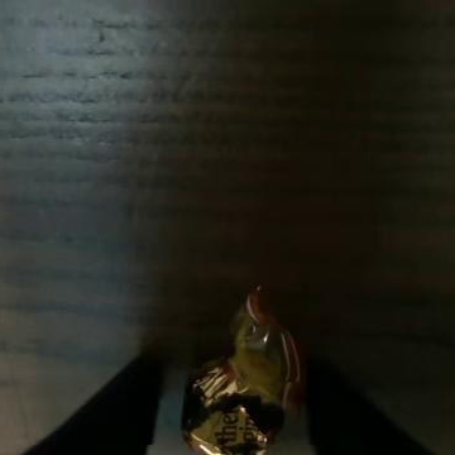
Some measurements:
distance from fingertips to the gold-wrapped candy at (243, 387)?
About 2.4 cm.
